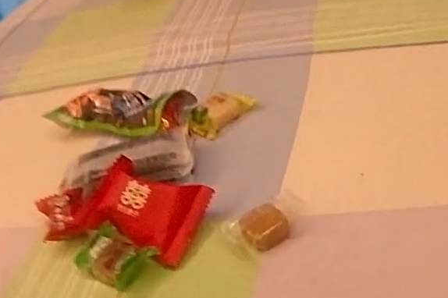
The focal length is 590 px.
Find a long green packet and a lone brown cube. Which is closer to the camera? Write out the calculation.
Long green packet: pixel (113, 109), depth ≈ 38.6 cm
Lone brown cube: pixel (265, 232), depth ≈ 28.7 cm
Depths: 28.7 < 38.6
Closer to the camera: lone brown cube
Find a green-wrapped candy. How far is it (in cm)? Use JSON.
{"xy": [109, 261], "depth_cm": 28.6}
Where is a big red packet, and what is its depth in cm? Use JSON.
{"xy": [143, 211], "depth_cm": 29.7}
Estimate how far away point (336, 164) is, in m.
0.330
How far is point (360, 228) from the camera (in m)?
0.290
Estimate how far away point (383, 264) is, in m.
0.270
